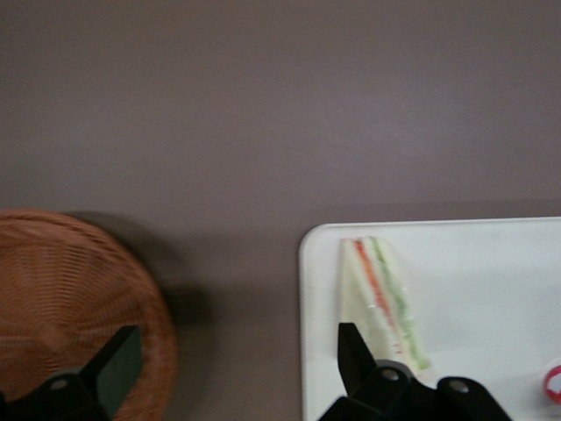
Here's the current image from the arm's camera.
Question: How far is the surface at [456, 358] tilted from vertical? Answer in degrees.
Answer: 89

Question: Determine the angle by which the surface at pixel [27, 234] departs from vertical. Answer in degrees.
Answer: 39

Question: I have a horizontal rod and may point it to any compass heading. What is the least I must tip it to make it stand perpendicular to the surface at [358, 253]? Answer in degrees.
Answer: 89

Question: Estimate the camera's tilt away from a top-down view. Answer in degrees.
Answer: 5

